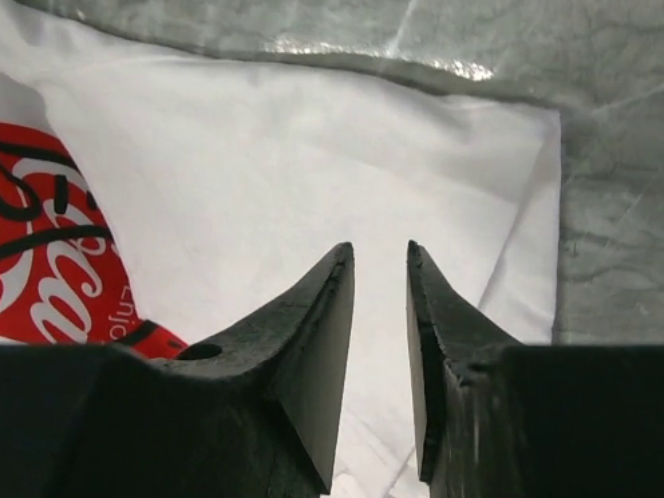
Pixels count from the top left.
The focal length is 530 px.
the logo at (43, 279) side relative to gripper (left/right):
left
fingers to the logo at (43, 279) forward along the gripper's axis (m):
0.06
